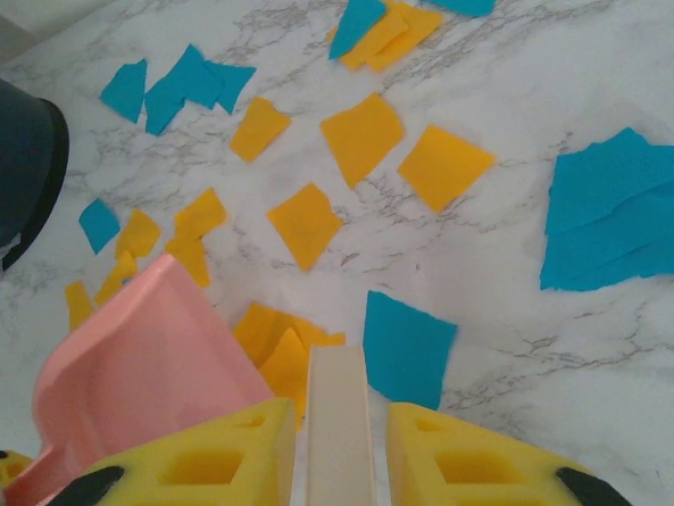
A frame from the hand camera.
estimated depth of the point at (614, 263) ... 238 millimeters
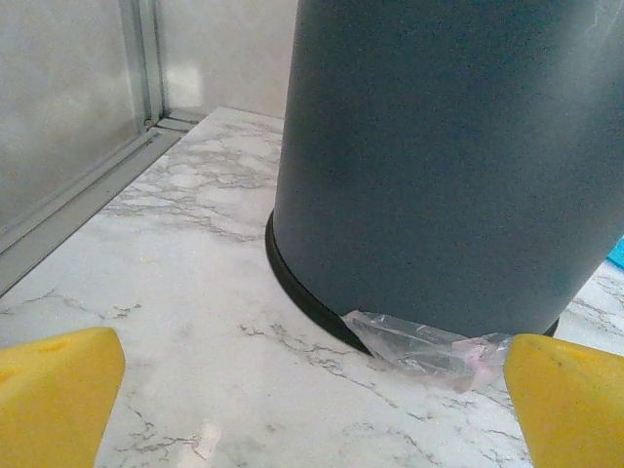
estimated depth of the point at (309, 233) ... 220 millimeters
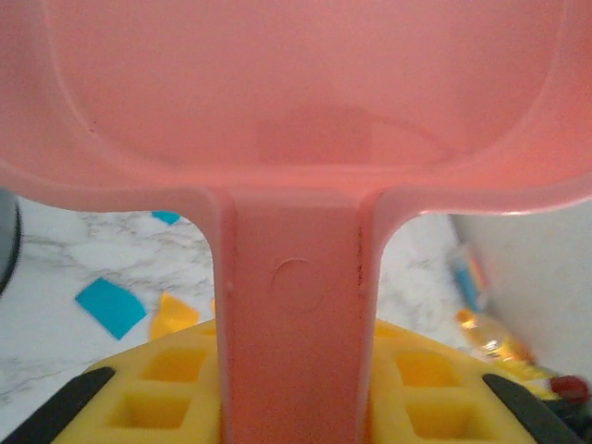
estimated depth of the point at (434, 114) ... 87 millimeters
